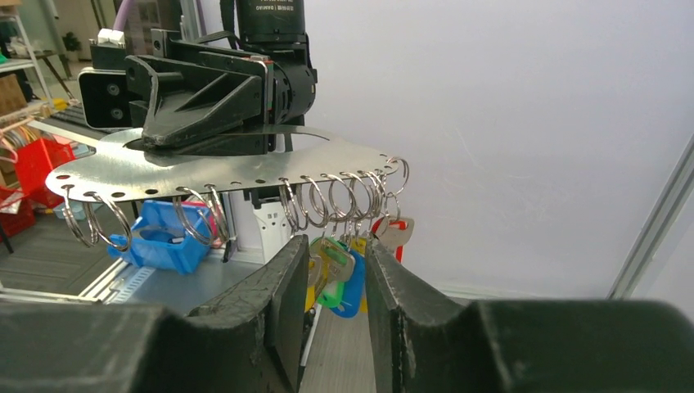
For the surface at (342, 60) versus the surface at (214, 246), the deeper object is the surface at (214, 246).
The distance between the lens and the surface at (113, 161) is 5.4 inches.
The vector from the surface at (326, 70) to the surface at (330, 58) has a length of 0.9 inches.
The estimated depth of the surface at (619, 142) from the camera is 28.2 inches.
